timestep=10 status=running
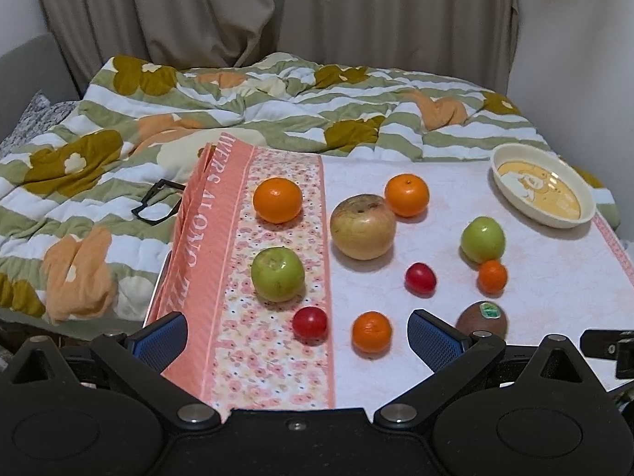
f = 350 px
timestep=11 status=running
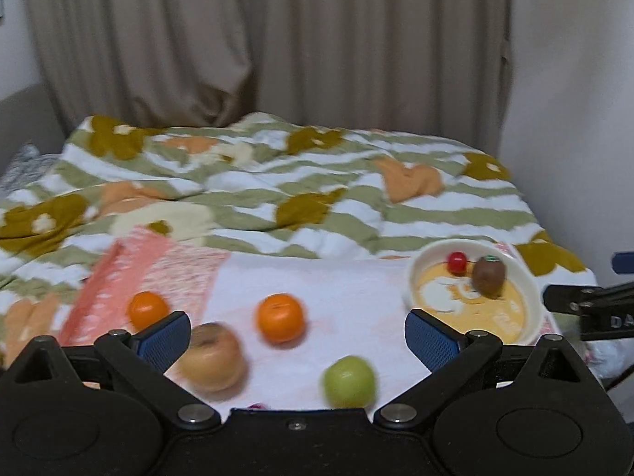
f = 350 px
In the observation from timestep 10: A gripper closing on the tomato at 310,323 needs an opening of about 32 millimetres.
